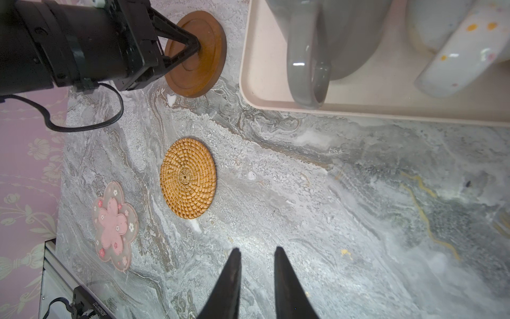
(1) you're the gripper. is the tan rattan coaster at [188, 168] less than 9.9 inches from your fingertips?
1) No 2) Yes
Solution: 2
(2) How far should I advance the hand so its fingertips are level with the flower coaster at [114, 215]?
1) 12.5 inches 2) 4.9 inches 3) 7.8 inches
Solution: 3
(3) Relative to the TCP, is the flower coaster at [114, 215] off to the right?
1) Yes 2) No
Solution: 2
